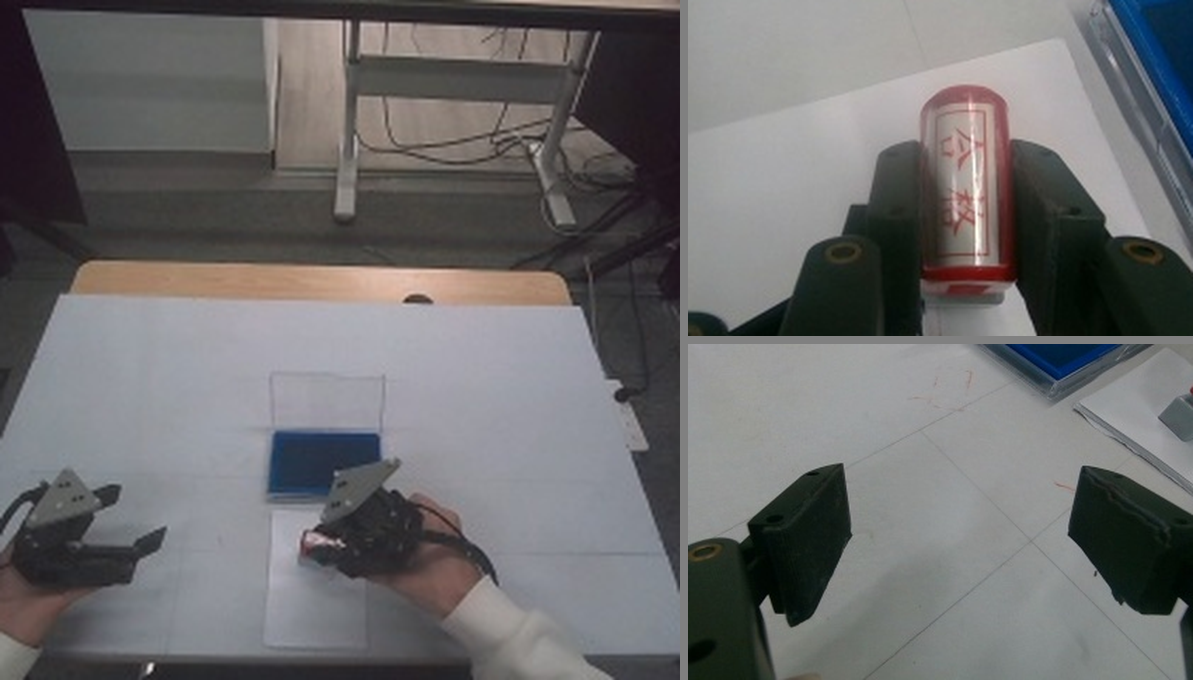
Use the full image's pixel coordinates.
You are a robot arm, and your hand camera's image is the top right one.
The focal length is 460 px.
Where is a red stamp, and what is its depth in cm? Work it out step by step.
Pixel: (963, 191)
Edges: (966, 85), (969, 294)
Apparent size = sqrt((969 - 966)**2 + (294 - 85)**2) = 209 px
Actual size ~ 4.4 cm
Depth = focal length * actual size / apparent size = 460 * 4.4 / 209 = 9.7 cm
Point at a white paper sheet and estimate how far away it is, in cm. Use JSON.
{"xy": [763, 208], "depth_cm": 14.1}
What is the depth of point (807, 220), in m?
0.14
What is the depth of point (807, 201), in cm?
14.1
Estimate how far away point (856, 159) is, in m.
0.14
